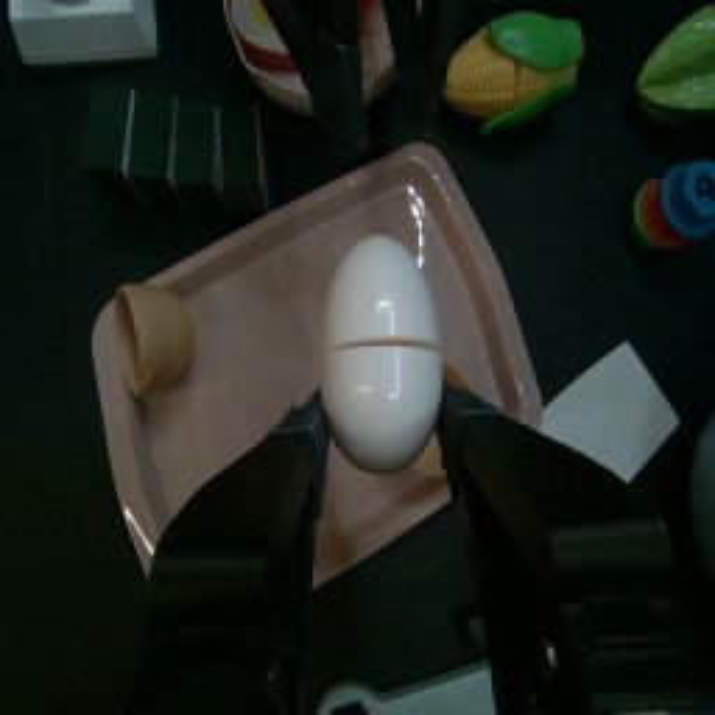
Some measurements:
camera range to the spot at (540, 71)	25.4 centimetres
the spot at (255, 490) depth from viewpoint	8.8 centimetres
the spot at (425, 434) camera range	12.0 centimetres
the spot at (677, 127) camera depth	29.2 centimetres
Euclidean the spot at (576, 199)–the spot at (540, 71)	6.3 centimetres
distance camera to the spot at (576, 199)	27.3 centimetres
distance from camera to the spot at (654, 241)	25.7 centimetres
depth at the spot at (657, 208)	25.0 centimetres
